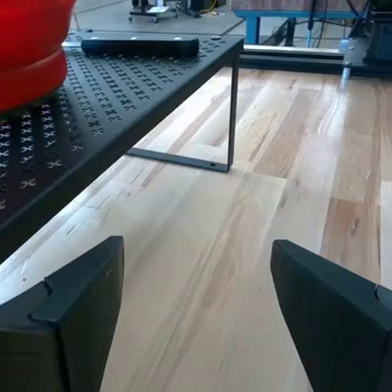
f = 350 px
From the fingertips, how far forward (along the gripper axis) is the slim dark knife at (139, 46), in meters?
0.231 meters
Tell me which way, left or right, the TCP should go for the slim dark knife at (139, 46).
Left
